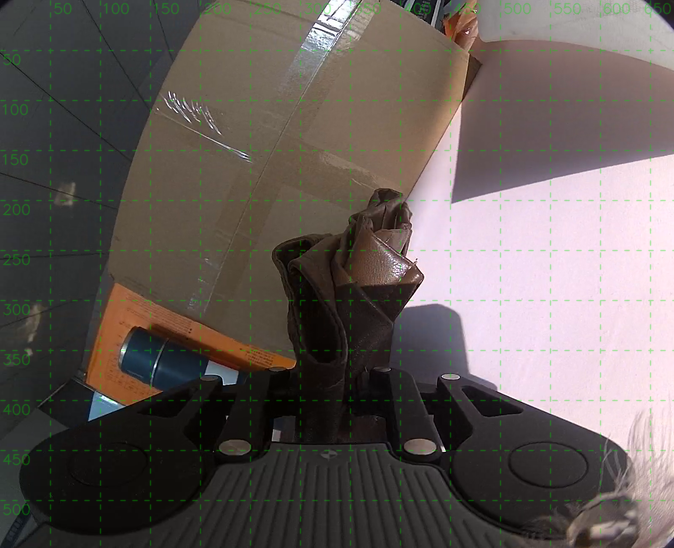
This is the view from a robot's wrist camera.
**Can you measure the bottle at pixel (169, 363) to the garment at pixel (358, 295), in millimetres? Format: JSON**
{"estimate_mm": 297}

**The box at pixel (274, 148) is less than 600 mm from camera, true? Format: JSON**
{"estimate": true}

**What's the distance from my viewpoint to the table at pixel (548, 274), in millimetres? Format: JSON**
{"estimate_mm": 107}

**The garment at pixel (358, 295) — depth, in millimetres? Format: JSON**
{"estimate_mm": 94}

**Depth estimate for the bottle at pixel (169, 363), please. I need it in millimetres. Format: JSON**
{"estimate_mm": 311}

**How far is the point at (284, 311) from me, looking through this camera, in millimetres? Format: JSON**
{"estimate_mm": 330}

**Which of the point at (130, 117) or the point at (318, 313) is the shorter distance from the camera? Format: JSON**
{"estimate": "point at (318, 313)"}

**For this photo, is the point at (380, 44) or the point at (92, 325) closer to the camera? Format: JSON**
{"estimate": "point at (380, 44)"}

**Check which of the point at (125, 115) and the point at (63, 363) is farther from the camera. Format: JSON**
{"estimate": "point at (63, 363)"}

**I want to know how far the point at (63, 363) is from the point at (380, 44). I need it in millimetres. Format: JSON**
{"estimate_mm": 4452}

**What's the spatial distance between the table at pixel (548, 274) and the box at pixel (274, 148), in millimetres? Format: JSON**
{"estimate_mm": 236}

